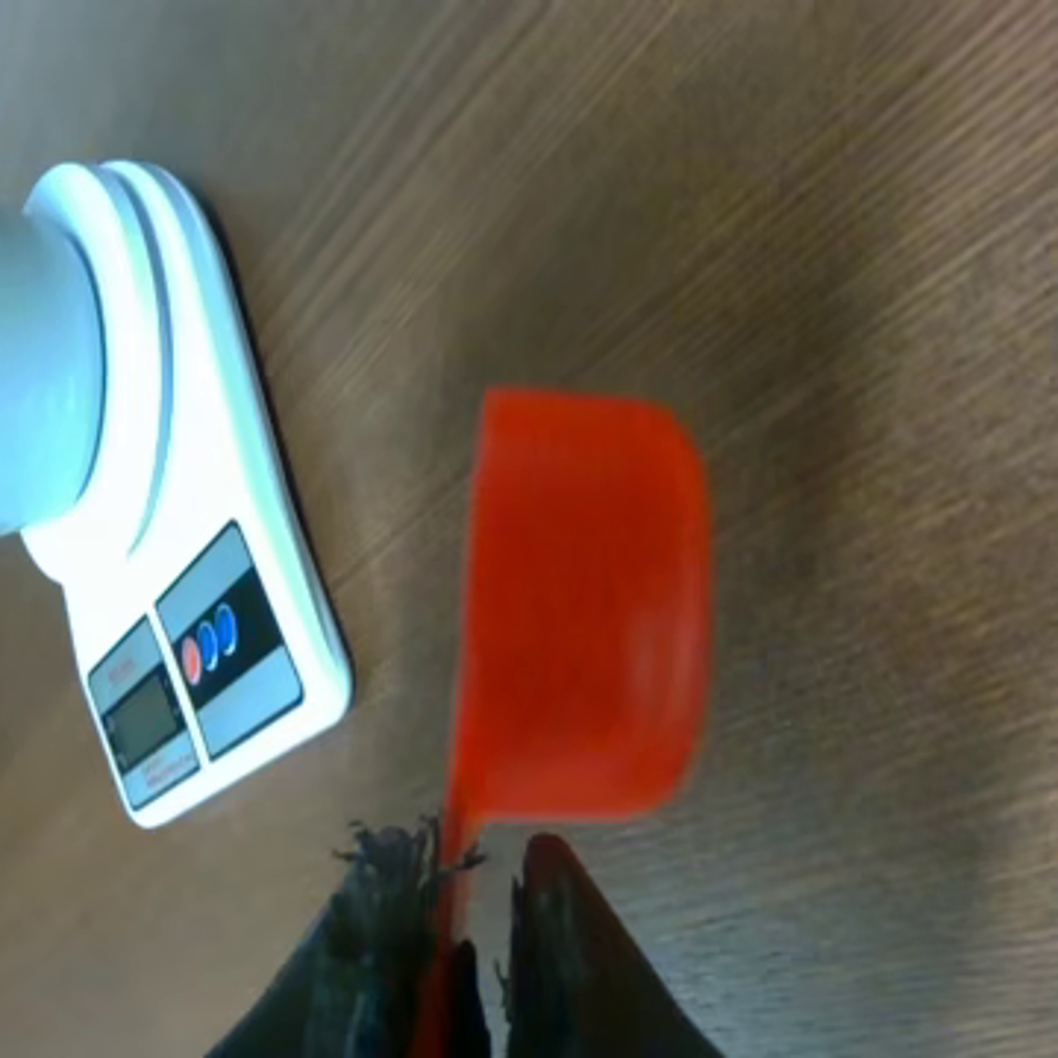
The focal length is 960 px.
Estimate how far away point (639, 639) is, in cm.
10.7
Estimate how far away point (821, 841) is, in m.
0.16
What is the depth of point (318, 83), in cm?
26.9
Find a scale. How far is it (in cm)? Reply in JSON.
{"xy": [168, 548], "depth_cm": 30.1}
